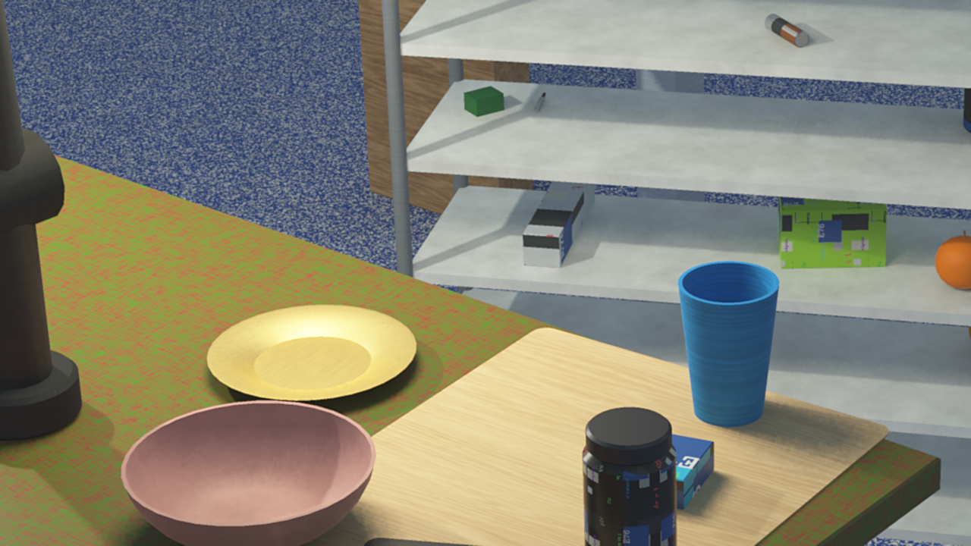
How far off is the cup at x=728, y=338 from whoever took this picture? Answer in a sentence.
The camera sees the cup at x=728, y=338 at a depth of 2.01 m.
What's the distance to the bowl at x=249, y=474 from the camera position? Answer in a sentence.
The depth of the bowl at x=249, y=474 is 1.99 m.
What's the as-the-crow-flies distance from the cup at x=728, y=338 to the plate at x=311, y=352? Answer in a sentence.
Going straight from the cup at x=728, y=338 to the plate at x=311, y=352 covers 0.36 m.
